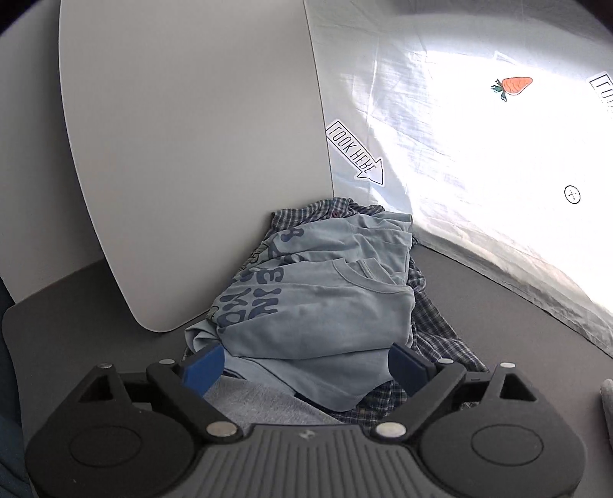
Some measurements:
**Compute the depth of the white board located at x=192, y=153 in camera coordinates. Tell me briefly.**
Maybe 31.7 cm.

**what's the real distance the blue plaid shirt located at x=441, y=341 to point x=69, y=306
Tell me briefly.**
Roughly 55.2 cm.

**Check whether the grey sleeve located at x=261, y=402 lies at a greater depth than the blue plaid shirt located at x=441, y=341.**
nope

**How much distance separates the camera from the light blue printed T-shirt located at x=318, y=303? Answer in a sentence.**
The depth is 31.3 cm.

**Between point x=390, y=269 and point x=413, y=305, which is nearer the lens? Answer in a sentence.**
Point x=413, y=305 is nearer.

